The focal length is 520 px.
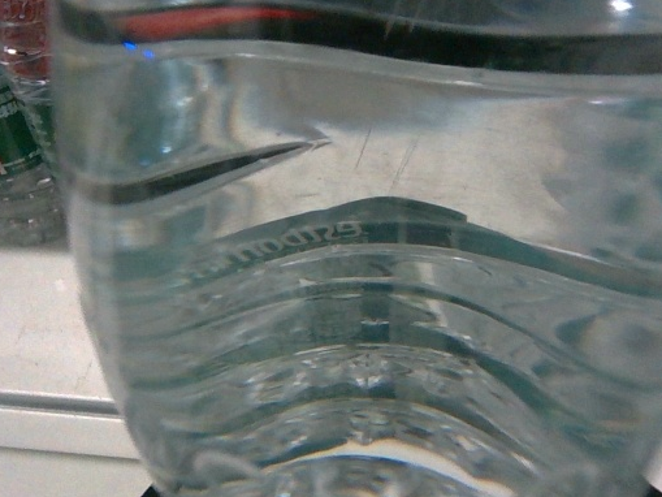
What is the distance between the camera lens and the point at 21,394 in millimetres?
277

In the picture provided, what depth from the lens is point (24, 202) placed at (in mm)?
334

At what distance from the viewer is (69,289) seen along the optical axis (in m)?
0.332

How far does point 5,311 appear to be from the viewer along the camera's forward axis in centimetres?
31.8

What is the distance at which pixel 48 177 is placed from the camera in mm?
332

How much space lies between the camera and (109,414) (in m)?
0.275

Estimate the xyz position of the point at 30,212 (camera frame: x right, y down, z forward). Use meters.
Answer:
(-0.202, -0.024, 0.341)

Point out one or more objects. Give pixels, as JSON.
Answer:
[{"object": "water bottle", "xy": [390, 259]}]

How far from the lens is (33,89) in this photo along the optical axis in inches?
10.72

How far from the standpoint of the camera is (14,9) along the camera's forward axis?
0.823ft

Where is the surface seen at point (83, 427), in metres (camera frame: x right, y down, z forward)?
(-0.133, 0.097, 0.275)
